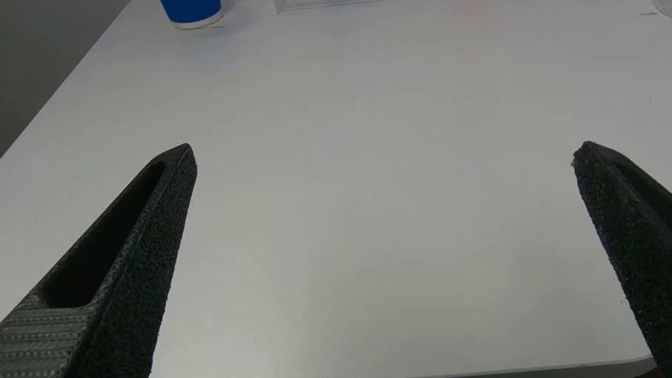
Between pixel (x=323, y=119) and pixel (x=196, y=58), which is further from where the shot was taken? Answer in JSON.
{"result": "pixel (x=196, y=58)"}
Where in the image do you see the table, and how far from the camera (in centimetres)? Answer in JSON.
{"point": [356, 220], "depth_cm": 29.1}
